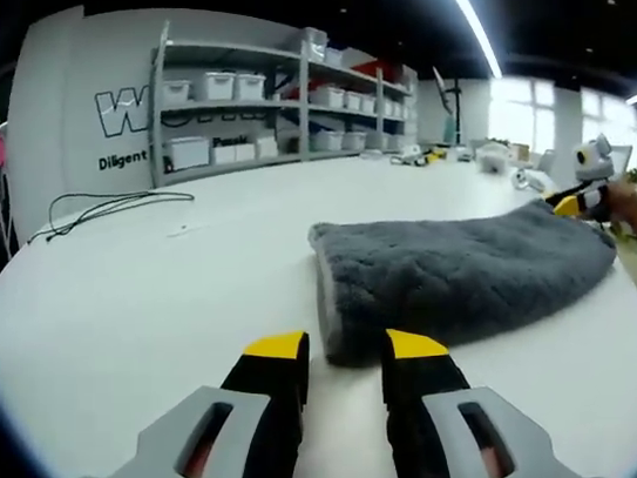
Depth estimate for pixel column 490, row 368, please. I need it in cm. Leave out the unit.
10.7
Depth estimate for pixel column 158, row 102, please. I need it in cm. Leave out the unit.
147.3
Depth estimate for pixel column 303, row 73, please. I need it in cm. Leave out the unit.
232.8
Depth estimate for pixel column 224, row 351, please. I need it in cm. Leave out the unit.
14.1
